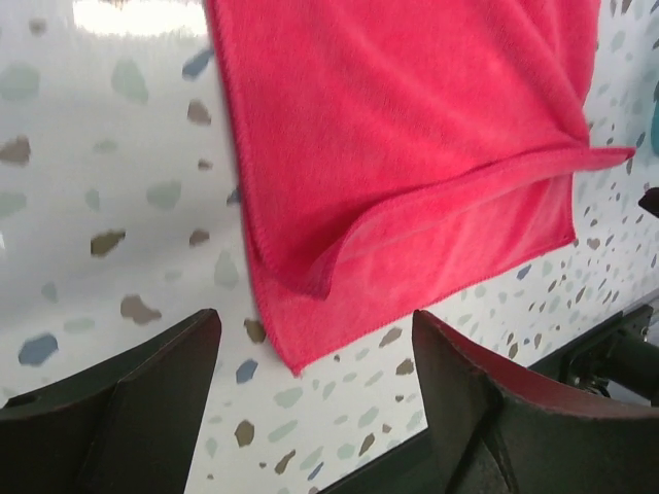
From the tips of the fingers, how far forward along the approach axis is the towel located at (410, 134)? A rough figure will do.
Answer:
About 12 cm, forward only.
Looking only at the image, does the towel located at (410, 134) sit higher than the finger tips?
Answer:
Yes.
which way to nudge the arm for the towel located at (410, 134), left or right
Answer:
Right.
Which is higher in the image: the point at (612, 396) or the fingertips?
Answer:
The fingertips are higher in the image.
